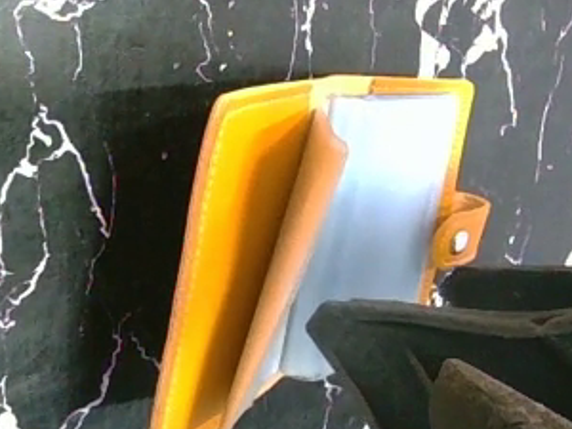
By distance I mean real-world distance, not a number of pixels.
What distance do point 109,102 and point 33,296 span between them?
0.054 metres

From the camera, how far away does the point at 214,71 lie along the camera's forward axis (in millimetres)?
228

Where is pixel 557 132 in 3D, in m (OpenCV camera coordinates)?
(0.118, -0.035, 0.375)

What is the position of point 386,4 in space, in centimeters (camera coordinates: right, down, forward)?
(3.1, -6.6, 26.9)

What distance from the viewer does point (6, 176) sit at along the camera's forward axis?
19.2cm

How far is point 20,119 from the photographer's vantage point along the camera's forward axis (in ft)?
0.624

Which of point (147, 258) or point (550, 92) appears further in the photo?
point (550, 92)

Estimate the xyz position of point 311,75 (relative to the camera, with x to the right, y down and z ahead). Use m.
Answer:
(0.007, -0.042, 0.255)

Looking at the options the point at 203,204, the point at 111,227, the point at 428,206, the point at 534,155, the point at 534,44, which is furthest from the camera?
the point at 534,155

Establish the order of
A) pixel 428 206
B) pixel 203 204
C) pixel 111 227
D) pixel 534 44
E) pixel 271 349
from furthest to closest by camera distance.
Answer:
pixel 534 44, pixel 428 206, pixel 271 349, pixel 111 227, pixel 203 204

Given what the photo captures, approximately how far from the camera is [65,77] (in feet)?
0.642

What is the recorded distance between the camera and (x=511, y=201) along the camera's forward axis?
0.367 m

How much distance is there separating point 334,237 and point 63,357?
3.69 inches

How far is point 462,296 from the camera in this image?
31.1 cm

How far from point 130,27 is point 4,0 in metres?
0.034

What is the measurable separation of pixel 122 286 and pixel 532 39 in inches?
7.85

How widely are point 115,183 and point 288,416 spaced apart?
0.128 m

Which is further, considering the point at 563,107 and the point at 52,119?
the point at 563,107

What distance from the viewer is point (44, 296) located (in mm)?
210

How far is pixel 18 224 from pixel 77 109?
1.25 inches

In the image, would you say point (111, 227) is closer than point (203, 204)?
No

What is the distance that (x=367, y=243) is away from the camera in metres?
0.279

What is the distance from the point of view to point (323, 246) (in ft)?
0.861
